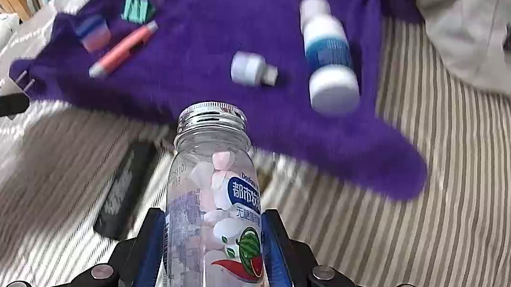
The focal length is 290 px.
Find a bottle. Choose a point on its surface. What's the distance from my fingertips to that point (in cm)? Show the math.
Where the fingertips would meet: at (215, 222), depth ≈ 12.9 cm
Bottle: at (213, 254), depth ≈ 8.4 cm
Ahead = object depth − fingertip depth = 8.4 − 12.9 = -4.5 cm
Right of the fingertips ≈ -0.1 cm
Down from the fingertips ≈ -0.2 cm
Total distance = √(ahead² + right² + down²) = √((-4.5)² + (-0.1)² + (-0.2)²) = 4.5 cm
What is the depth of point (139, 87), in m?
0.209
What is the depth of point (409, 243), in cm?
14.8
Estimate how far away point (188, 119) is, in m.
0.117
